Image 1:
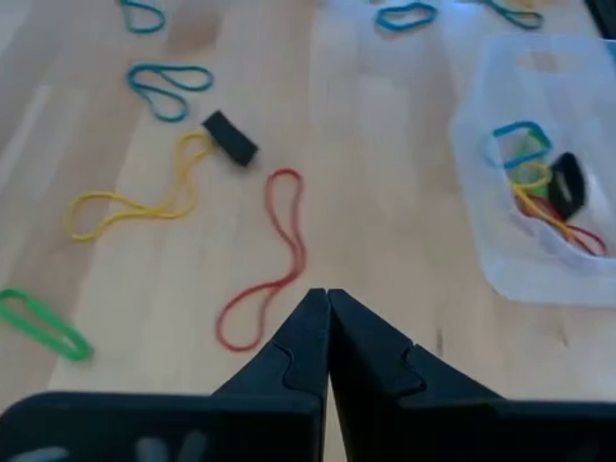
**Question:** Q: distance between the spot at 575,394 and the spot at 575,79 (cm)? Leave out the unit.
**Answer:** 33.3

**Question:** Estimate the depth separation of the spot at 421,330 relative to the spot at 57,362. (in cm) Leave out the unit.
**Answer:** 4.7

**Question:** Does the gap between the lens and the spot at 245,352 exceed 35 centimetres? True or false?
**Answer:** false

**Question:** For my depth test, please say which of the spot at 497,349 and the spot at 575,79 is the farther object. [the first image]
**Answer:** spot at 575,79

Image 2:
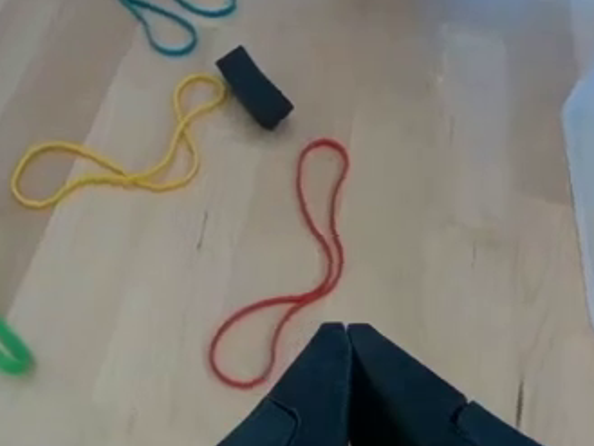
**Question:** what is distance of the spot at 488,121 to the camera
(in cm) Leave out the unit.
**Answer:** 36.1

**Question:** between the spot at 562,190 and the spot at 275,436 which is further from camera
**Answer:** spot at 562,190

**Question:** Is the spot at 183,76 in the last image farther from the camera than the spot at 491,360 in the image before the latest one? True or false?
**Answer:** true

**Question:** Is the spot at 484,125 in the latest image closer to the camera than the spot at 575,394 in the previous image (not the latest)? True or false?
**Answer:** false

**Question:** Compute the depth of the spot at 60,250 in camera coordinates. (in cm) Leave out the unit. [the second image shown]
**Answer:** 27.4

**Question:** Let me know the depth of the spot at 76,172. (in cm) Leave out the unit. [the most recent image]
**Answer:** 29.7

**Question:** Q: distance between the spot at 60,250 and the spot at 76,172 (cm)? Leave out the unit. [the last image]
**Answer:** 4.5

